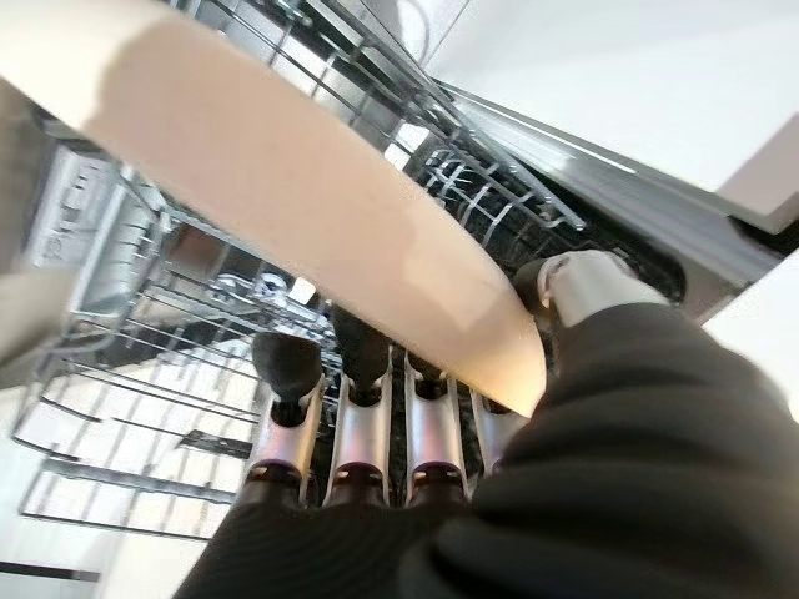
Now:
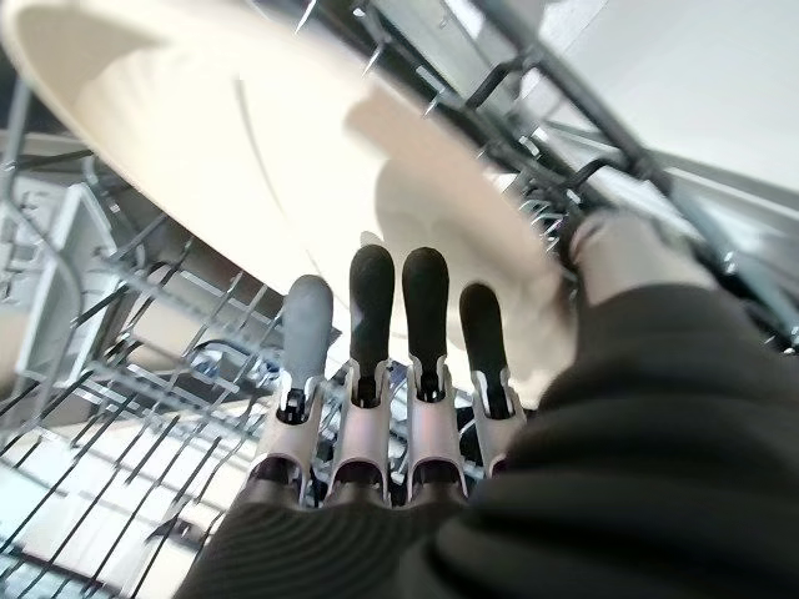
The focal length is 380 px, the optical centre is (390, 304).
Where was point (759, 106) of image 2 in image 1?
[549, 83]
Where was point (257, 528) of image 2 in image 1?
on the gripper
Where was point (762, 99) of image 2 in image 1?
[550, 79]
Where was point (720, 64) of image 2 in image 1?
[535, 53]
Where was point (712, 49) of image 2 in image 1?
[532, 41]
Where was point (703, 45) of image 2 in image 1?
[529, 37]
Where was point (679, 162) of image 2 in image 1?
[516, 117]
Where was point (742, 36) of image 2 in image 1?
[547, 34]
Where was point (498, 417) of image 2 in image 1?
on the gripper
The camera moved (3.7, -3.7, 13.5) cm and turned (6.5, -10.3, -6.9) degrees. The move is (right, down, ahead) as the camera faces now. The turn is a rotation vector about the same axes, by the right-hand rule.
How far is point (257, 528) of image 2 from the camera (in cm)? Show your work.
Same point in image 1: it moves with the camera, so can't triangulate
Estimated depth ≈ 6.7 cm
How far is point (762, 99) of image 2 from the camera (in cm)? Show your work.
Same point in image 1: (550, 79)
Lens distortion: small
Corrected for the turn = (550, 79) rotated by (-6.5, 10.3, 6.9) degrees = (651, 140)
Parallax in x = 651 − 762 = -111 px
Pixels from centre = 651 − 390 = 261 px
Depth = (focal length × move right − pixels from centre × move ahead) / parallax = (380 × 3.7 − 261 × 13.5) / (-111) = (1406 − 3523.5) / (-111) = -2117.5 / (-111) = 19.1 cm
